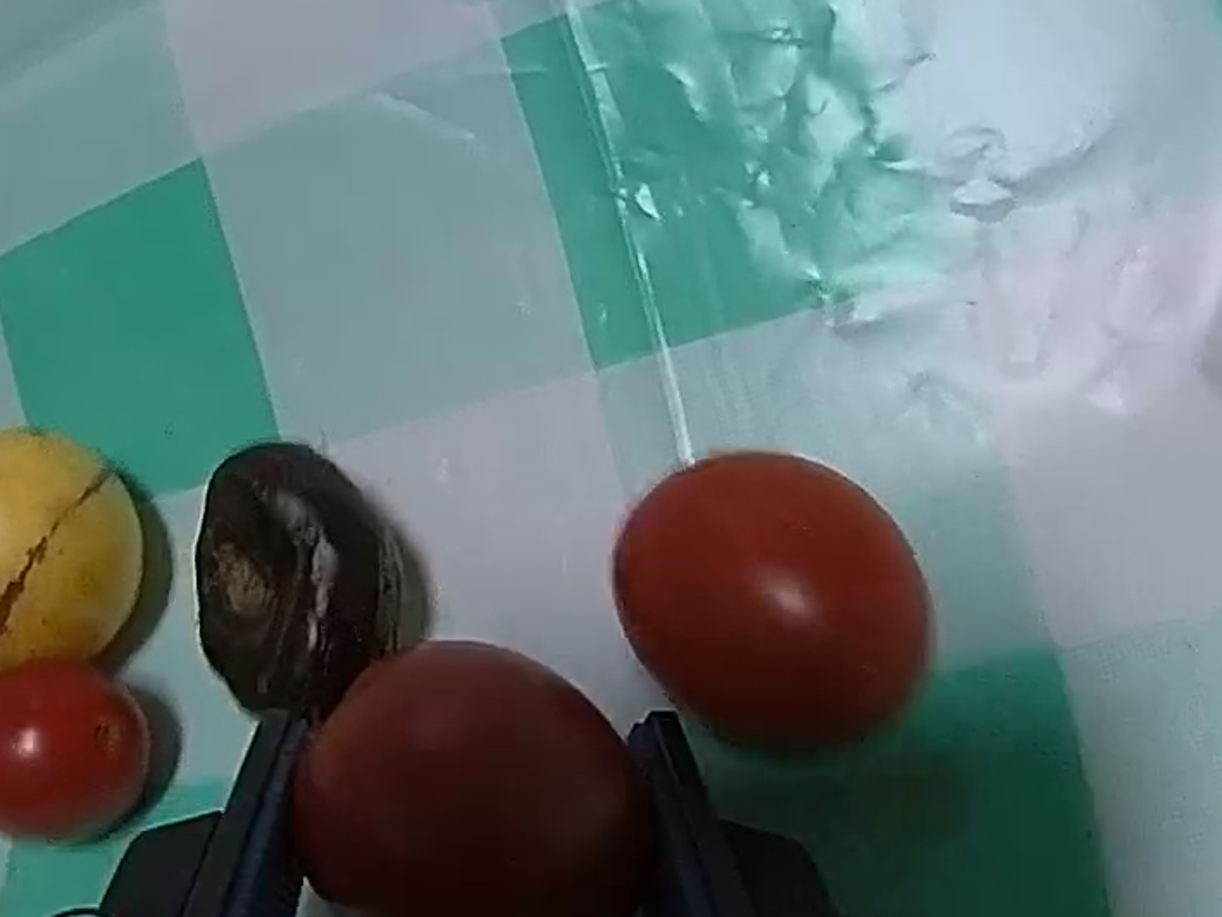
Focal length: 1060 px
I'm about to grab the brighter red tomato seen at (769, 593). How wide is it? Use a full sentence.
The true width of the brighter red tomato seen at (769, 593) is 3.4 cm.

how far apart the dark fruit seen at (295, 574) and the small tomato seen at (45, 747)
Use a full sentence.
The real-world distance between the dark fruit seen at (295, 574) and the small tomato seen at (45, 747) is approximately 4.8 cm.

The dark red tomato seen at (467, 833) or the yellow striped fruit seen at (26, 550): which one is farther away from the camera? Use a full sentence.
Comparing the dark red tomato seen at (467, 833) with the yellow striped fruit seen at (26, 550), the object at greater depth is the yellow striped fruit.

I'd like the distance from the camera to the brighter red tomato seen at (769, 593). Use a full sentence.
The brighter red tomato seen at (769, 593) has a depth from the camera of 11.0 cm.

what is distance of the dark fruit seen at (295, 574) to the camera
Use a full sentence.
The estimated depth of the dark fruit seen at (295, 574) from the camera is 14.3 cm.

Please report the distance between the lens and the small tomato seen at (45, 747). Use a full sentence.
The photo places the small tomato seen at (45, 747) at a depth of 14.6 cm.

